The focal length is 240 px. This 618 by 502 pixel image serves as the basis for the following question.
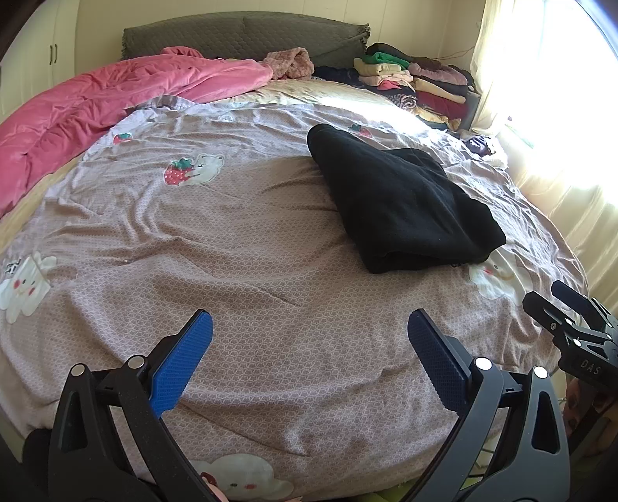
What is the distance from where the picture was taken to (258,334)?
0.527ft

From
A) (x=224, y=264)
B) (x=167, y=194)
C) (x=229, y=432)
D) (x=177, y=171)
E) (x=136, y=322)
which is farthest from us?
(x=177, y=171)

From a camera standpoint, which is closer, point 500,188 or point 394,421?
point 394,421

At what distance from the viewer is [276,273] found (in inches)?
7.80

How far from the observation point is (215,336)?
15.4cm

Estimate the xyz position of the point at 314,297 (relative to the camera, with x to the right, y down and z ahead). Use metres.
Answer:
(0.004, 0.036, 0.189)

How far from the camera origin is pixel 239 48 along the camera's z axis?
1324mm

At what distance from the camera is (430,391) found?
14.6 cm

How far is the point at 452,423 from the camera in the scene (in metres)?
0.13

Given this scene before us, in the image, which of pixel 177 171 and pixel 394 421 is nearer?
pixel 394 421

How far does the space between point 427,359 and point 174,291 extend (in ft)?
0.58

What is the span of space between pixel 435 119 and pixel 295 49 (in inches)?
45.72

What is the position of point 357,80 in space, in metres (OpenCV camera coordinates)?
(0.375, -1.323, 1.505)

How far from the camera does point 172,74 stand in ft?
1.82

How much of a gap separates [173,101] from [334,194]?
2.123ft

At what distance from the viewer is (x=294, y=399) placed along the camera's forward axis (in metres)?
0.13

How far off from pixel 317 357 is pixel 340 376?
0.02 metres

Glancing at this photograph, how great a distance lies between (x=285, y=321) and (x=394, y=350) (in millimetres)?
87

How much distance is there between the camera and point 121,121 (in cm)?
41.5

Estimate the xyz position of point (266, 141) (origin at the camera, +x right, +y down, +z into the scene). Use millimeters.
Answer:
(-76, -194, 390)

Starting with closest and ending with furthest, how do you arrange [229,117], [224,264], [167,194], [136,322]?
[136,322], [224,264], [167,194], [229,117]

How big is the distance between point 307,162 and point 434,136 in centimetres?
55.4
